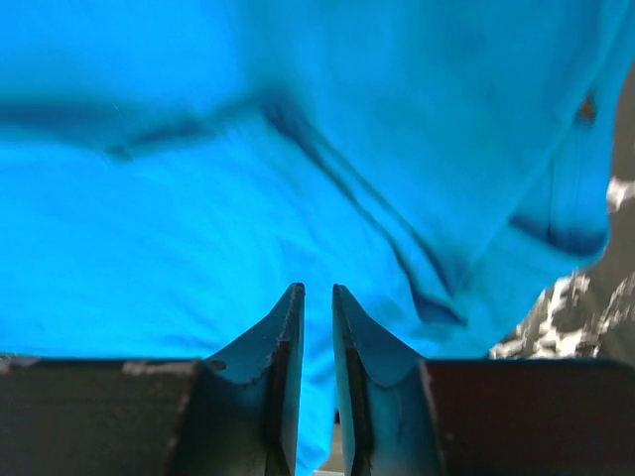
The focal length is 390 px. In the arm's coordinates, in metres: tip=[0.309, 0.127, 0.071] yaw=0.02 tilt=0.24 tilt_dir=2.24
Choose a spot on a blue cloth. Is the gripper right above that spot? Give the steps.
Blue cloth: at (398, 151)
Spot straight below the gripper: (333, 213)
Gap right in the picture: about 0.028 m
Gap up in the picture: about 0.035 m
Picture right, in the arm's axes = (cos(yaw), sin(yaw)) = (cos(0.02), sin(0.02)) = (1.000, 0.020)
Picture up, in the arm's axes = (-sin(yaw), cos(yaw)) = (-0.020, 1.000)
Move = gap right * picture right + gap up * picture up = 0.028 * (1.000, 0.020) + 0.035 * (-0.020, 1.000) = (0.027, 0.036) m
Goal = tip + move = (0.309, 0.127) + (0.027, 0.036) = (0.336, 0.163) m
Length of the move = sqrt(0.027^2 + 0.036^2) = 0.045 m
Lined up (within 0.02 m)? 0.045 >= 0.02, so no
